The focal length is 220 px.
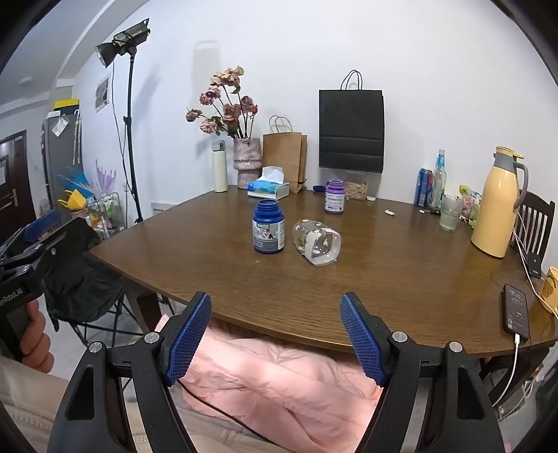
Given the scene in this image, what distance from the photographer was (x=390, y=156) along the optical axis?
77.5 cm

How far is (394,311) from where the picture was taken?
26.8 centimetres

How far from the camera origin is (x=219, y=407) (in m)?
0.236

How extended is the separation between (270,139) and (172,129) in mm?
701

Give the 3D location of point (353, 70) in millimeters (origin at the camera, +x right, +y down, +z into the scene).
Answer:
(329, -701, 659)

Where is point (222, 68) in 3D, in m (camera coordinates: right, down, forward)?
(-0.280, -0.895, 0.851)

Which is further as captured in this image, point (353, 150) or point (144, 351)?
point (353, 150)

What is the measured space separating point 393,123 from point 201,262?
88.4 centimetres

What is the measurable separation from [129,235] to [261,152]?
26.50 inches

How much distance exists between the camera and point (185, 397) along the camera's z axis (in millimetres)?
247

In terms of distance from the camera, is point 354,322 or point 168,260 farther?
point 168,260

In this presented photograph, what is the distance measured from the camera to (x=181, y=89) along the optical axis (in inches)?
38.50

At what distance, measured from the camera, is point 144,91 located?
1066 mm

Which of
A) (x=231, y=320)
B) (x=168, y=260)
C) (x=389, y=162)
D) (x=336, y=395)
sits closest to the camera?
(x=336, y=395)

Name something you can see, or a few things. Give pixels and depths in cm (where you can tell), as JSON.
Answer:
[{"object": "yellow thermos", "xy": [497, 204]}, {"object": "blue bottle", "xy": [268, 227], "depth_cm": 40.1}, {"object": "cup", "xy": [318, 242], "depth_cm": 37.0}, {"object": "purple bottle", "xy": [334, 197], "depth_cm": 63.0}]

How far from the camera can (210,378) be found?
246 millimetres

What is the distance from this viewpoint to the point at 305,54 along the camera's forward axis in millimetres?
700

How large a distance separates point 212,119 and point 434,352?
100.9 cm
